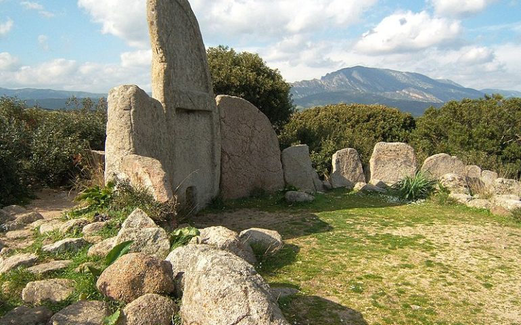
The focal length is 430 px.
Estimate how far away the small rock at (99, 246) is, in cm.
576.2
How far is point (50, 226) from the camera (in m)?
7.09
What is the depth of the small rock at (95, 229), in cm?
667.6
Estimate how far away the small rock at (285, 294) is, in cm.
538.1
